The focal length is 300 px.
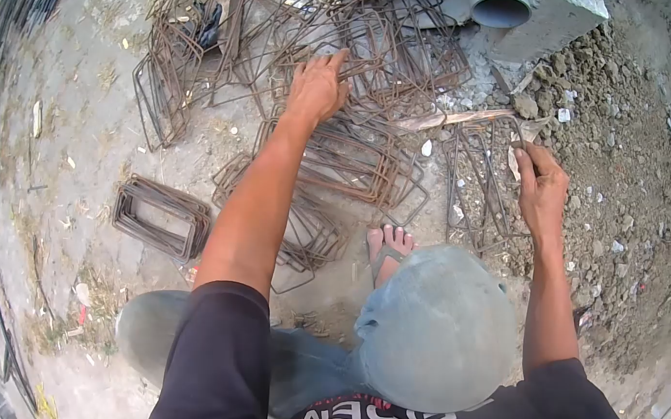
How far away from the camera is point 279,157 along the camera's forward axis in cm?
37.0

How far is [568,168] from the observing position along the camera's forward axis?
544 millimetres

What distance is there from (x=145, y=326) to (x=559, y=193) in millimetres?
563

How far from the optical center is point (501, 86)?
1.806 ft

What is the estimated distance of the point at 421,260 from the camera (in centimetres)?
21.9

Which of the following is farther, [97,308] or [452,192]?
[97,308]

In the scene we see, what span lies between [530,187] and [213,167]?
61.7 cm

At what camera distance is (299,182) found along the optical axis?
627 millimetres

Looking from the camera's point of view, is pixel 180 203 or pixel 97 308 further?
pixel 97 308

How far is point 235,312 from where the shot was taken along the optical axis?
0.236 metres

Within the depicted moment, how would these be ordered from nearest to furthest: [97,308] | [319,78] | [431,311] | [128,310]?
1. [431,311]
2. [128,310]
3. [319,78]
4. [97,308]

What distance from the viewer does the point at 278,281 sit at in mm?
641

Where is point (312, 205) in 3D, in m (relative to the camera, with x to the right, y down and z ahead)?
(-0.049, -0.009, 0.626)

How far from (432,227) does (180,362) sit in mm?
542

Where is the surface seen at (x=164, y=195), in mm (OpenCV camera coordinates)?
(-388, -39, 598)

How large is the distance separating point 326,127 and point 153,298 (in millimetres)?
424

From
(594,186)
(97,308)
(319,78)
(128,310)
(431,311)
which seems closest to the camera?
(431,311)

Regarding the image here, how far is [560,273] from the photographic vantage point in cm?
32.1

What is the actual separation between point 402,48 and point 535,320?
0.580 m

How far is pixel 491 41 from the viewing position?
0.452 meters

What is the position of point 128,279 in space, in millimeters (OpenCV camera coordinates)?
(-575, 178, 663)

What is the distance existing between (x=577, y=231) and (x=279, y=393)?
73.6 cm

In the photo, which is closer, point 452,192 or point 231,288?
point 231,288
